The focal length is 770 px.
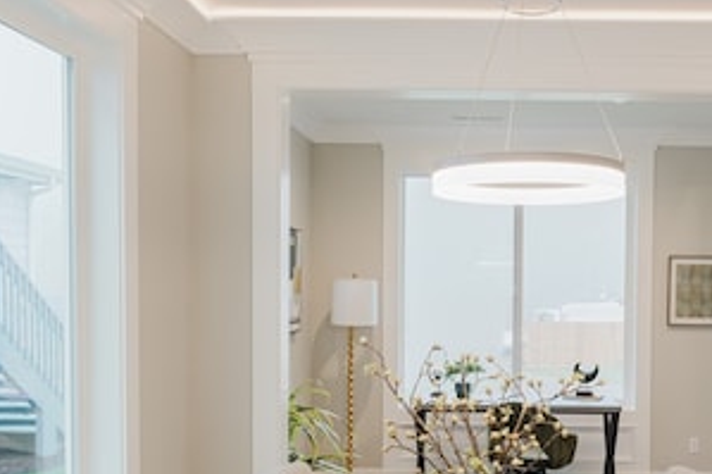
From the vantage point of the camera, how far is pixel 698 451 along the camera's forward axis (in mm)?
5288

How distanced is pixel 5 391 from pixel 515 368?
4006 millimetres

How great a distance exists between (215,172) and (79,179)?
75cm

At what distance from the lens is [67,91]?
9.67 ft

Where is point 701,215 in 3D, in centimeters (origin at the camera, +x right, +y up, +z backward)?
(254, 17, -541)

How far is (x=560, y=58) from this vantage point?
337 centimetres

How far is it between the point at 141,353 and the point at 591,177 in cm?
184

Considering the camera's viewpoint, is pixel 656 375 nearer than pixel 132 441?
No

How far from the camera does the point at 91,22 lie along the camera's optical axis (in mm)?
2821

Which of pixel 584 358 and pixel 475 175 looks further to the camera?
pixel 584 358

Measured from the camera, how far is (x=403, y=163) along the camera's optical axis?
582cm

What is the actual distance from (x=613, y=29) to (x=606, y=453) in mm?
3092

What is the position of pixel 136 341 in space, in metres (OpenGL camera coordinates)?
(-0.79, -0.40, -3.00)

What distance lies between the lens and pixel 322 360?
5887 mm

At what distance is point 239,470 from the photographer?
3.47m

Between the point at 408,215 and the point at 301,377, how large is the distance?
147 centimetres

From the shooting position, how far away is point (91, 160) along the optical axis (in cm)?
298

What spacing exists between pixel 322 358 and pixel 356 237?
946 mm

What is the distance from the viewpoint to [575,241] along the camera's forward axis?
5774mm

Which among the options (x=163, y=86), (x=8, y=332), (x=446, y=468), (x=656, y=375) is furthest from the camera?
(x=656, y=375)

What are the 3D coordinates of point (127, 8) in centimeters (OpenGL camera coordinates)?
(-78, 80, -303)

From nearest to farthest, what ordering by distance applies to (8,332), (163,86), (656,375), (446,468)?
(446,468) < (8,332) < (163,86) < (656,375)
